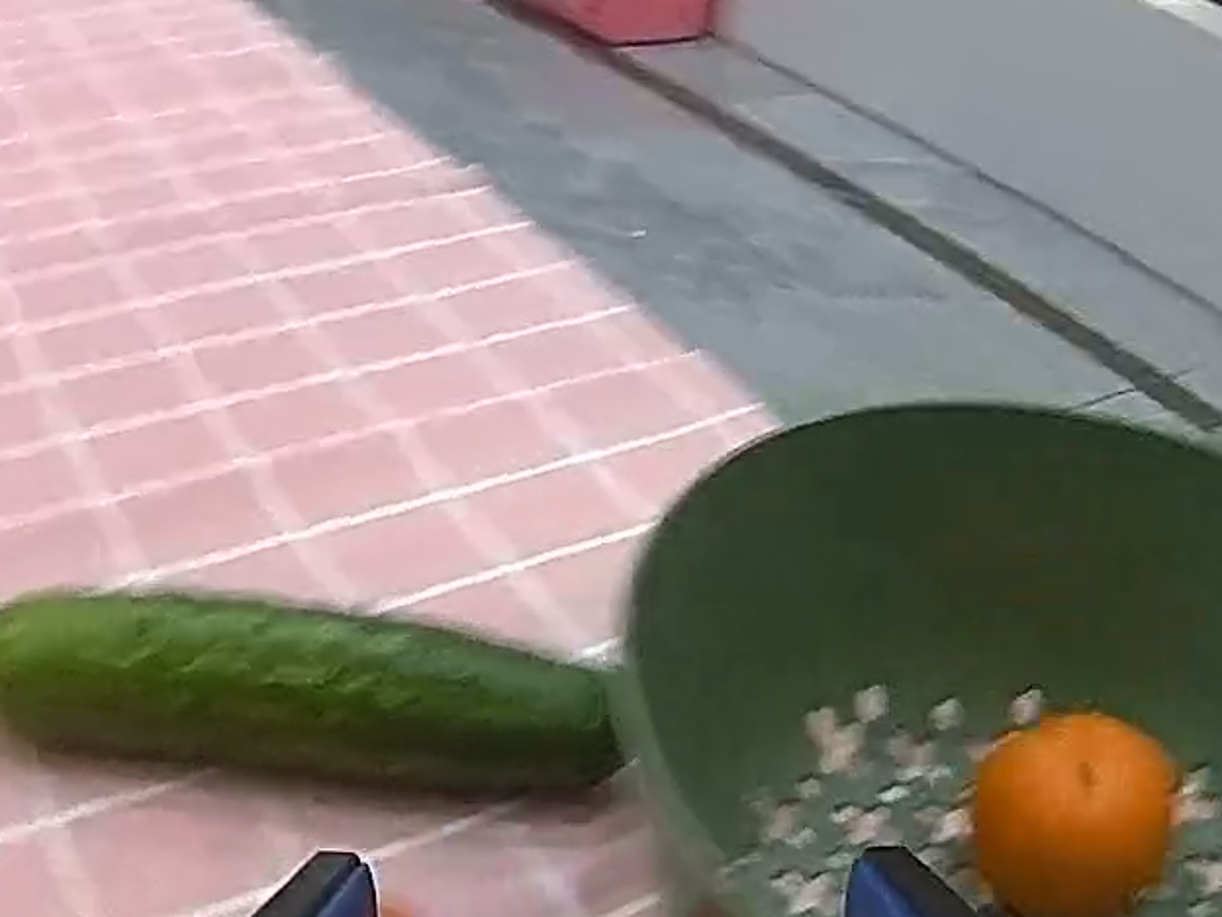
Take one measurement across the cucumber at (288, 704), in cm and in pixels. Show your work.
Real span ≈ 4.1 cm
Edges: (279, 783), (300, 602)
Span in the image = √((300 − 279)² + (783 − 602)²) = 182 px
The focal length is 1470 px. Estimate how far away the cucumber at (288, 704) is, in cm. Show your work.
Distance = focal length × real span / span in the image = 1470 × 4.1 / 182 = 33.1 cm
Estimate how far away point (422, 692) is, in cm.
31.4
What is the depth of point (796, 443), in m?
0.326
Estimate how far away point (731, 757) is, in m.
0.327
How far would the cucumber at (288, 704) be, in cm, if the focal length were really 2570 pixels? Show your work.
Distance = focal length × real span / span in the image = 2570 × 4.1 / 182 = 57.9 cm
